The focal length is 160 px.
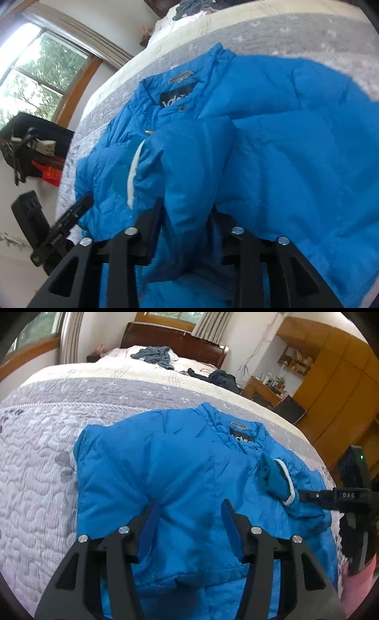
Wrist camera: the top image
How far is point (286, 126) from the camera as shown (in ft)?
0.33

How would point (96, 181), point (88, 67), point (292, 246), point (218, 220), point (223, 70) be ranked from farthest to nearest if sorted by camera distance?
point (88, 67)
point (96, 181)
point (223, 70)
point (218, 220)
point (292, 246)

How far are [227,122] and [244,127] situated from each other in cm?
1.7

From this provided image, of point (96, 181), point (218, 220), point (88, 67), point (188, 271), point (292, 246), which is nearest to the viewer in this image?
point (292, 246)

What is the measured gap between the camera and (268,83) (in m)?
0.12

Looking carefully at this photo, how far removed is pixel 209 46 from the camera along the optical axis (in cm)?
23.0

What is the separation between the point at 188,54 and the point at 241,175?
256 millimetres

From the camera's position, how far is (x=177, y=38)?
32.7 cm

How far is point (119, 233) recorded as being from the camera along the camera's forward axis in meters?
0.07

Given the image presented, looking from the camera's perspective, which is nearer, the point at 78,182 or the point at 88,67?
the point at 78,182

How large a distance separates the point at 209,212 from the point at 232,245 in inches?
1.20

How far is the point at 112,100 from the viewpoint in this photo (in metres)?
0.40

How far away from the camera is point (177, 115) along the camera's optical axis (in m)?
0.19

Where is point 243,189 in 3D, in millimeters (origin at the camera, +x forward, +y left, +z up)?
(106, -39, -25)

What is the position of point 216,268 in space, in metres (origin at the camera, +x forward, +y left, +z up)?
(0.098, -0.023, -0.090)

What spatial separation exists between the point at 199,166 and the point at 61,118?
1722mm

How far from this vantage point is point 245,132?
0.12 metres

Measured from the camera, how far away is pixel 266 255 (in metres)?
0.06

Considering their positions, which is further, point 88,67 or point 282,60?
point 88,67

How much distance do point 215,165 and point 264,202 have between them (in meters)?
0.04

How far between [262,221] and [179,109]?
6.19 inches

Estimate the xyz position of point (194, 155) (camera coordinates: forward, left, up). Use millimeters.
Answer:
(100, -3, -1)
